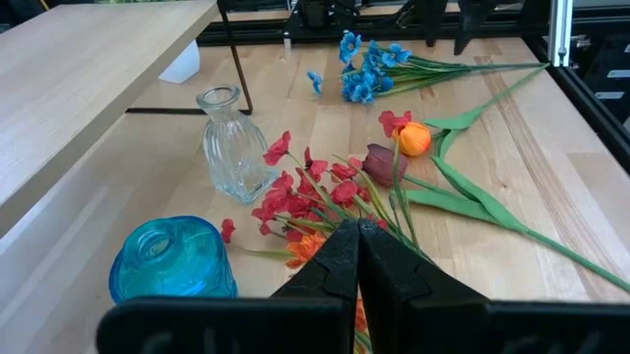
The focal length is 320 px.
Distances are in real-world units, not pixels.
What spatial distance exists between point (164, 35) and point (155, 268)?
20.3 centimetres

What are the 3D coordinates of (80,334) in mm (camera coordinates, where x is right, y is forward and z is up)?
(-190, 252, -124)

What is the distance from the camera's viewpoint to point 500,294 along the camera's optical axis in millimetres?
249

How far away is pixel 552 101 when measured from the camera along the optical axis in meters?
0.415

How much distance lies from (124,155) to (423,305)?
1.459ft

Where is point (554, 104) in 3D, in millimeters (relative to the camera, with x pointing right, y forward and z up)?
(308, 410, 98)

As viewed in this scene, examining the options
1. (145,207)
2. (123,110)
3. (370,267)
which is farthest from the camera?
(145,207)

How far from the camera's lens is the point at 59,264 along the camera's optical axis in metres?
0.299

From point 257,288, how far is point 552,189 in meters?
0.302

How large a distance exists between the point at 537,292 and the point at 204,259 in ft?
0.827

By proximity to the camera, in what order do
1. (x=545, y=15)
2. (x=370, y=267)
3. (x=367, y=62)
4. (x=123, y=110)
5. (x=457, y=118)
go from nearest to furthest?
(x=370, y=267) → (x=123, y=110) → (x=457, y=118) → (x=367, y=62) → (x=545, y=15)

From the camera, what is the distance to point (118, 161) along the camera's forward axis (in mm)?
399

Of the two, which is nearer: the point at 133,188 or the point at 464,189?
the point at 464,189

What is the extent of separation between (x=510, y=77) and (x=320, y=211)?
381 mm

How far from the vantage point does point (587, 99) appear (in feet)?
1.339

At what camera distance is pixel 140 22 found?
1.002ft

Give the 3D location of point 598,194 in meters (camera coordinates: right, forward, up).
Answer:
(0.274, 0.308, -0.014)

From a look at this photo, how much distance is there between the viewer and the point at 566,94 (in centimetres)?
43.5

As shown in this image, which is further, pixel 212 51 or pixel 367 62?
pixel 212 51

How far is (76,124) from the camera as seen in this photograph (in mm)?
191

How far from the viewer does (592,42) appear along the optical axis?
54.0 centimetres

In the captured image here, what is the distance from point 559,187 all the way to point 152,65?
38.9 centimetres
